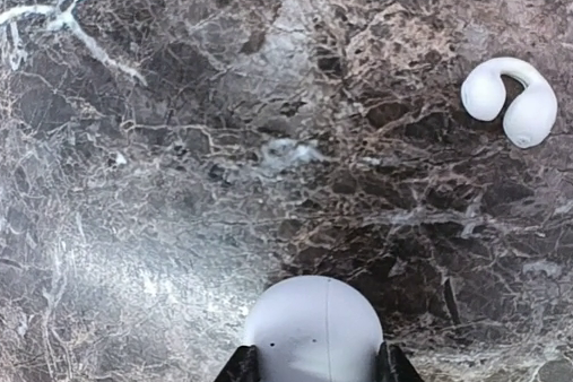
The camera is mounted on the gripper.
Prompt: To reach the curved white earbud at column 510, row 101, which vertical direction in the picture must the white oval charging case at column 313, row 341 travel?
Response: Up.

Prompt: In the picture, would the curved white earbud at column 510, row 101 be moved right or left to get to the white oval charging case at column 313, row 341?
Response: Left.

